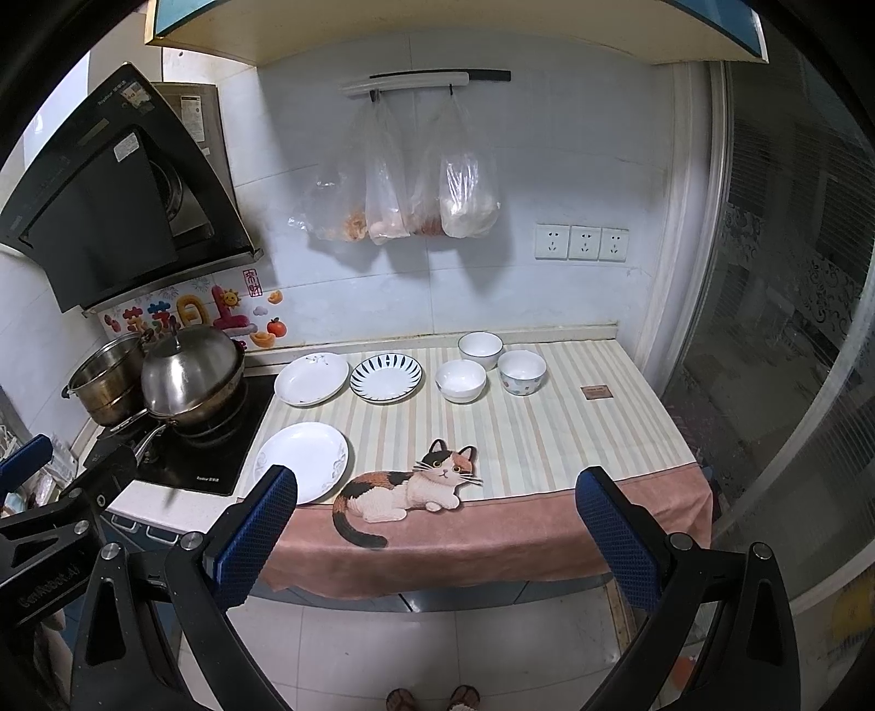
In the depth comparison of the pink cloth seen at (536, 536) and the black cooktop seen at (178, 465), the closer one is the pink cloth.
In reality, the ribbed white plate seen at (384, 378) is 182 mm wide.
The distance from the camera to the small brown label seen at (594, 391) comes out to 764 mm.
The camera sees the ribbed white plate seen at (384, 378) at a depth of 846 mm.
